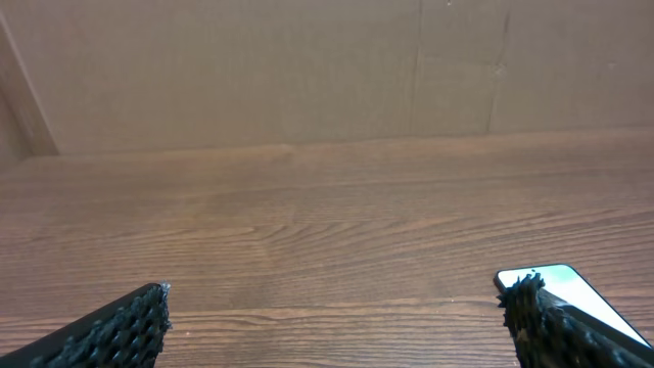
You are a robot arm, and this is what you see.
Is the phone @ 562,275 less than 10 cm from where the fingers end? Write 1 for yes and 0 for no.
0
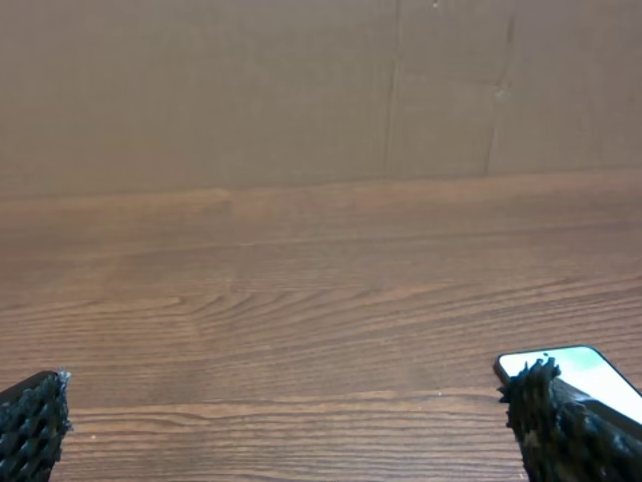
Is the phone @ 589,374 less than 10 cm from where the fingers end? Write 1 for yes and 0 for no.
0
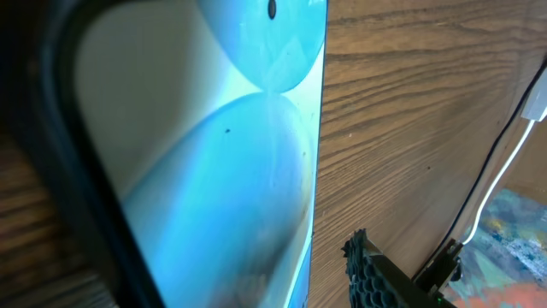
Is the phone @ 175,82 less than 9 cm from where the fingers end? Write 1 for yes and 0 for no.
1
